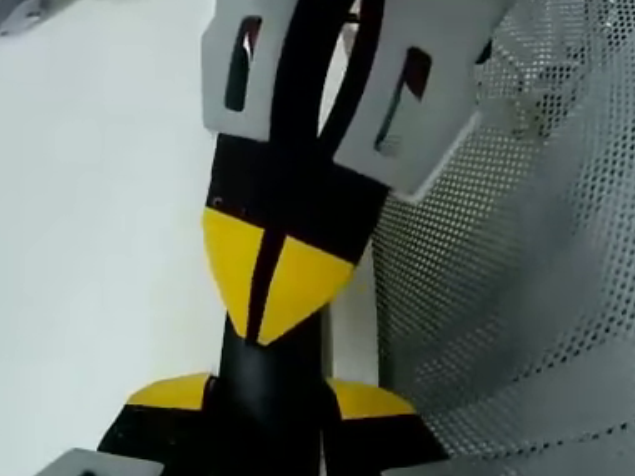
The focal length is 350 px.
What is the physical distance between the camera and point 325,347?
144 millimetres

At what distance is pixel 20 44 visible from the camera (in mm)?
279

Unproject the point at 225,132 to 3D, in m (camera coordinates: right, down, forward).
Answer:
(-0.027, -0.031, 0.098)

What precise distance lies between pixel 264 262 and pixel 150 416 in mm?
57

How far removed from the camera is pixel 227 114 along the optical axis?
0.10 metres

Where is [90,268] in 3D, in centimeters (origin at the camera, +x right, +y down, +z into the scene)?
(-10.6, 1.7, 14.2)

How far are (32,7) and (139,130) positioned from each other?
0.42 metres

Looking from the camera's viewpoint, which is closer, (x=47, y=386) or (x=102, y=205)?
(x=47, y=386)

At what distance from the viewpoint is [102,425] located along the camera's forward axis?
0.10m

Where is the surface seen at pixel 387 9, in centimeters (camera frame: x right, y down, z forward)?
(1.8, -5.3, 6.9)

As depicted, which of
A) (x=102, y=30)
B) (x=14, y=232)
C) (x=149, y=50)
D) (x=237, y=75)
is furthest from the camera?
(x=102, y=30)

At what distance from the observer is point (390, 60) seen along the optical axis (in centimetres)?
7.5

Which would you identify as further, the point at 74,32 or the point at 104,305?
the point at 74,32

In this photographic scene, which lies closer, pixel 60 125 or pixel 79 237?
pixel 79 237

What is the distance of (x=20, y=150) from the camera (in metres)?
0.18

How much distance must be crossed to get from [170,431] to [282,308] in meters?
0.05

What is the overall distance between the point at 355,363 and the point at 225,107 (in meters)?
0.11

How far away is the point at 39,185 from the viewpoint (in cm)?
16.2

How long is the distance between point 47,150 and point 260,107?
0.19m

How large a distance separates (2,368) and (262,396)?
0.12 m

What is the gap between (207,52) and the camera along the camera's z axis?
3.56 inches

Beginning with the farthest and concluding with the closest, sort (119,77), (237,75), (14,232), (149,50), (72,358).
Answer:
(149,50) > (119,77) > (14,232) > (72,358) > (237,75)

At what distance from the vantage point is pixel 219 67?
91 mm
